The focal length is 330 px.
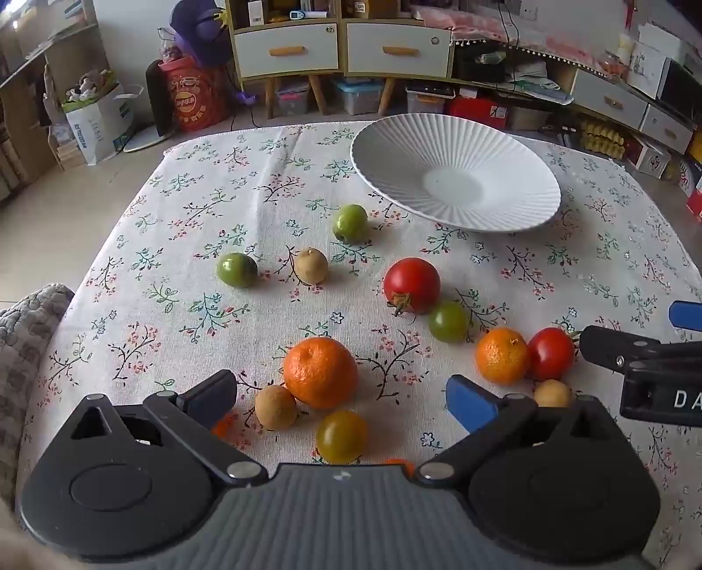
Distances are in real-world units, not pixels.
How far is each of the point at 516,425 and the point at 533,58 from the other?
1396 mm

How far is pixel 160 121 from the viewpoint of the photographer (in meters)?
1.042

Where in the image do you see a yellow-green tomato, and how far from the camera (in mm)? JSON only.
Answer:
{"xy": [343, 436], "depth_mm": 163}

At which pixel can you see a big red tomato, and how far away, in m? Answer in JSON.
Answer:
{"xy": [411, 286], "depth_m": 0.209}

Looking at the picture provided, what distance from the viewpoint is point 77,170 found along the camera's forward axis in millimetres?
1132

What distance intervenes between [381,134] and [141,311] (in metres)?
0.288

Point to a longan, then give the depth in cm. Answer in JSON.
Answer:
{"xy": [274, 407], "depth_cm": 17.5}

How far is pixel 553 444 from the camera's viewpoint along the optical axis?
0.198ft

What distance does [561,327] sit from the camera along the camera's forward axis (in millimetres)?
218

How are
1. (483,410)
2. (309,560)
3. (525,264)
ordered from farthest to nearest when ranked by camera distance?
(525,264)
(483,410)
(309,560)

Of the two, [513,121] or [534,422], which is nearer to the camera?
[534,422]

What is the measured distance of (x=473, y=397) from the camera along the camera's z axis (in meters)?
0.110

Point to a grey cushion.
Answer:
[25, 333]

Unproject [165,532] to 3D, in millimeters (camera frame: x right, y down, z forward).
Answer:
(-29, 39, 38)

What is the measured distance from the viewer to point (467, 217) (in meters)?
0.250

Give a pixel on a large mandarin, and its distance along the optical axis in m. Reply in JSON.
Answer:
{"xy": [320, 373], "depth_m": 0.173}

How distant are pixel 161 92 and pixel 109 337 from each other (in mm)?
1244

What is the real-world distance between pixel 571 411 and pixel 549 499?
1.67 inches

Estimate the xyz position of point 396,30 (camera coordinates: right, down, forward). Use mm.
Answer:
(184, -896, 799)

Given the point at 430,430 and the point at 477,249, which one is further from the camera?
the point at 477,249

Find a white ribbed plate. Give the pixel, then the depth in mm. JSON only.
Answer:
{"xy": [455, 179], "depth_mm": 312}

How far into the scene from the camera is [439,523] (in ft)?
0.149

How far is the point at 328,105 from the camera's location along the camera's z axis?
1.122 m
